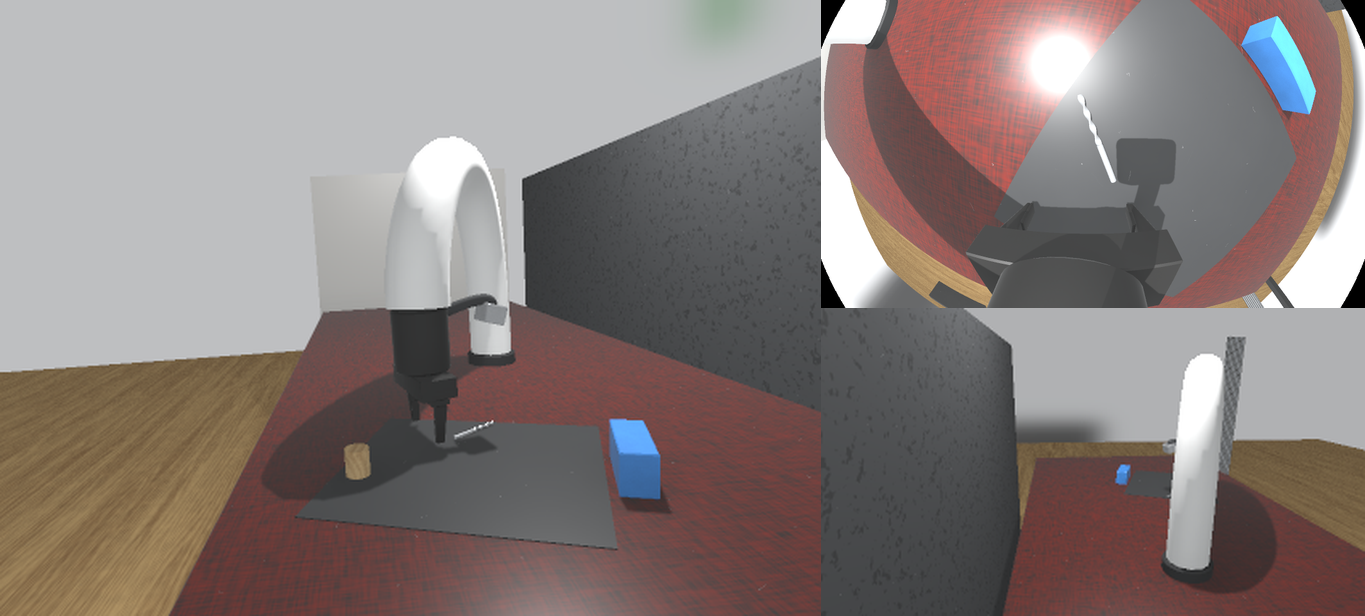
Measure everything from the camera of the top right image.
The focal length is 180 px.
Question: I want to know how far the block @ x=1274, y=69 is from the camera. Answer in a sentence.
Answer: It's about 3.6 inches away.

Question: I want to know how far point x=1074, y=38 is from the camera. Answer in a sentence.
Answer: It's about 4.5 inches away.

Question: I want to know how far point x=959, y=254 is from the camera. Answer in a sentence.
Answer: It's about 7.0 inches away.

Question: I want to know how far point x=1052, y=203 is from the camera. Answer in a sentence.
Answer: It's about 5.8 inches away.

